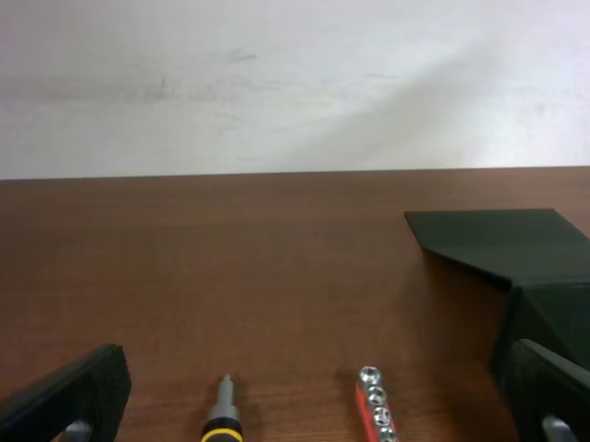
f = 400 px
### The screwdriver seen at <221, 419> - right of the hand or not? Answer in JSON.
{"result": false}

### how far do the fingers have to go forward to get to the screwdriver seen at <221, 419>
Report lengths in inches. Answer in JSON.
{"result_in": 3.7}

